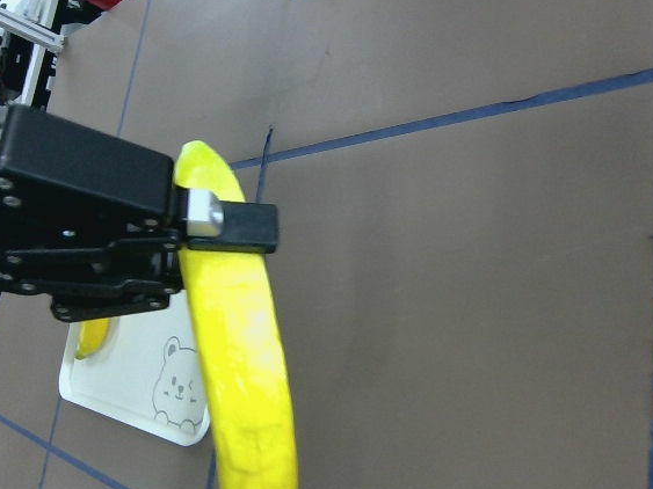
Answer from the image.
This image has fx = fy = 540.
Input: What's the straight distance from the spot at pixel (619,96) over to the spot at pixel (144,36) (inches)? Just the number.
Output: 32
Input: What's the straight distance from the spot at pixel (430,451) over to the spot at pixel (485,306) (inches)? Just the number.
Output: 4
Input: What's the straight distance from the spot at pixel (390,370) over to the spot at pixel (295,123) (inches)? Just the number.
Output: 12
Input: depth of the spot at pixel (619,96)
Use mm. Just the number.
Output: 352
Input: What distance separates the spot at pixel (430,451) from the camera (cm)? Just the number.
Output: 39
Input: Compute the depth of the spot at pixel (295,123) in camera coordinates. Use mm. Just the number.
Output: 587
